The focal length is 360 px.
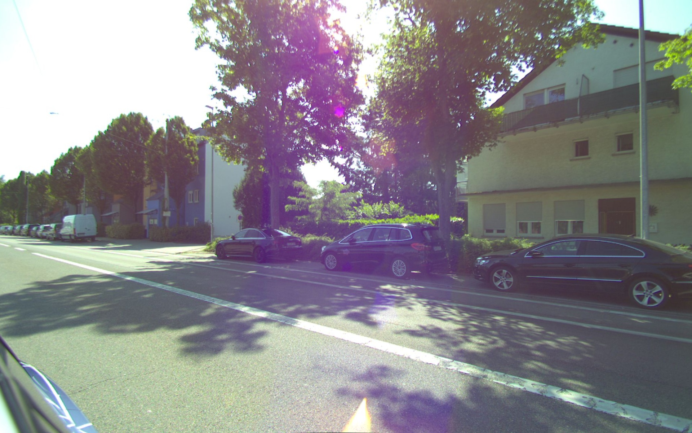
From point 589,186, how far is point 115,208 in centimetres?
4736

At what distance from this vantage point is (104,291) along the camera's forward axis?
785 centimetres

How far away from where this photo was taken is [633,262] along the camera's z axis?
7.13 metres

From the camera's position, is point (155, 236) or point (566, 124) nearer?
point (566, 124)

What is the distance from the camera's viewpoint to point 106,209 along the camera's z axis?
47.5m

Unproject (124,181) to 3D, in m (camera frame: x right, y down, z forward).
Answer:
(-22.27, -3.38, 36.97)

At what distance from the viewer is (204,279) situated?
391 inches

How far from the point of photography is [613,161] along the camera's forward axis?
1545 cm

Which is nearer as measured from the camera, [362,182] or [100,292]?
[100,292]

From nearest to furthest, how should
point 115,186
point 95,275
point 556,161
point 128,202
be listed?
point 95,275
point 556,161
point 115,186
point 128,202

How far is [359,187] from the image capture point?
112 feet

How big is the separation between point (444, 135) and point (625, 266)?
6.35 meters

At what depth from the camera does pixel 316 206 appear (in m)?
21.8

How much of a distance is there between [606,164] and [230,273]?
16124mm

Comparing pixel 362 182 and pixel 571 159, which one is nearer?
pixel 571 159

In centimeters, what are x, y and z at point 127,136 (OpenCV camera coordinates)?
(-2231, -798, 3753)

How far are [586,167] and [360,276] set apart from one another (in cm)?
1222

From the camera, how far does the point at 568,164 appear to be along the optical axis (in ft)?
55.0

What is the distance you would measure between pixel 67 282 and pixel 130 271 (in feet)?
8.26

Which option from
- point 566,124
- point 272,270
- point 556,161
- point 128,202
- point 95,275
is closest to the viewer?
point 95,275

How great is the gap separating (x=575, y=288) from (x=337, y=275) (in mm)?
6390

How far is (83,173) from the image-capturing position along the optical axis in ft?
148

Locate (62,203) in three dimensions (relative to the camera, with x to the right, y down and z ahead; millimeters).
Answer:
(-45390, -1812, 58610)
